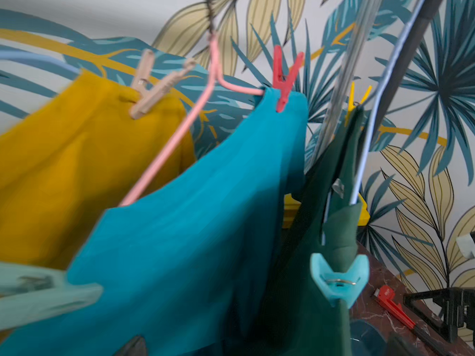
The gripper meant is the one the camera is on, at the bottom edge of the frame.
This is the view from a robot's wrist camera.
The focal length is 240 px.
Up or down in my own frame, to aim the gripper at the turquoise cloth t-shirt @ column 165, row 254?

Down.

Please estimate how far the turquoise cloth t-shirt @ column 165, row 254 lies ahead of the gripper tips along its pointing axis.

Approx. 8.1 cm.

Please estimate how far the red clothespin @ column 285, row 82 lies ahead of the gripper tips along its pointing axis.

Approx. 20.5 cm.

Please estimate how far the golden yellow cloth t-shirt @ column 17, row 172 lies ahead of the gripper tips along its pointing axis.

Approx. 6.9 cm.

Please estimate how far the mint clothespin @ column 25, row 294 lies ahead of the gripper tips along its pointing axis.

Approx. 1.9 cm.

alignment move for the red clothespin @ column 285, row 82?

Right: 2.0 cm, then up: 8.5 cm.

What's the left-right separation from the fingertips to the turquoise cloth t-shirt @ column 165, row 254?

Left: 7.4 cm.

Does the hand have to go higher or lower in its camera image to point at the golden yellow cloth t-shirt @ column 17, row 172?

Up.

